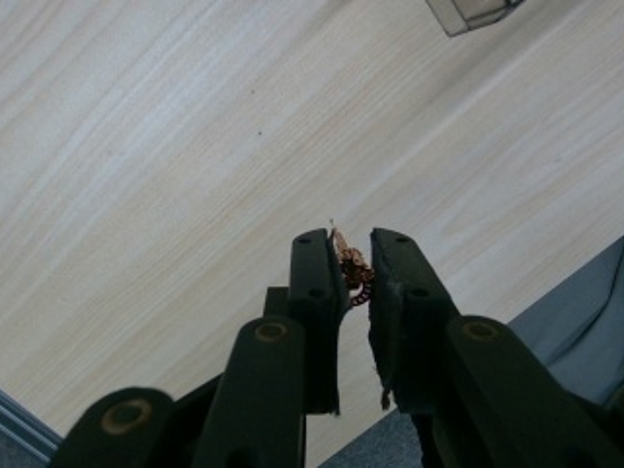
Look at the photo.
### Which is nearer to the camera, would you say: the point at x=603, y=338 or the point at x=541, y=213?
the point at x=541, y=213

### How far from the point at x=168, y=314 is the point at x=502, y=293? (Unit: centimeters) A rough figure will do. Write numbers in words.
eighteen centimetres

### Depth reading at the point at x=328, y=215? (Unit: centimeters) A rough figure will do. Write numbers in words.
twenty-one centimetres

